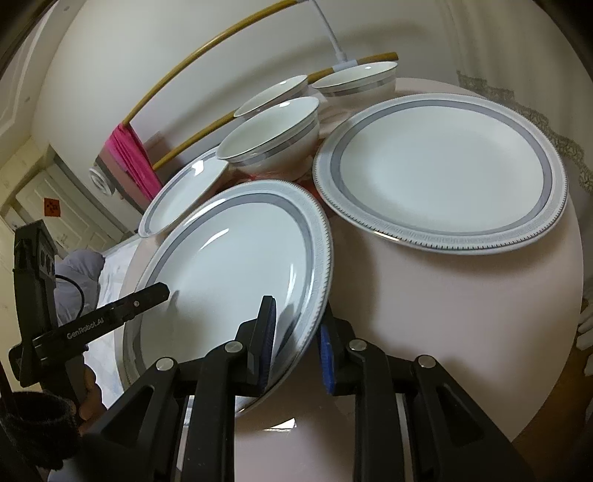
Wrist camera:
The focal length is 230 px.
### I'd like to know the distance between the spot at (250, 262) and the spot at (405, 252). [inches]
The distance is about 4.4 inches.

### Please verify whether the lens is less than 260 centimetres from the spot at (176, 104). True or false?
true

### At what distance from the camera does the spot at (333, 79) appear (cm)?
26.1 centimetres or so.

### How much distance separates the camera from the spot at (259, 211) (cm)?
Approximately 18.0 centimetres.

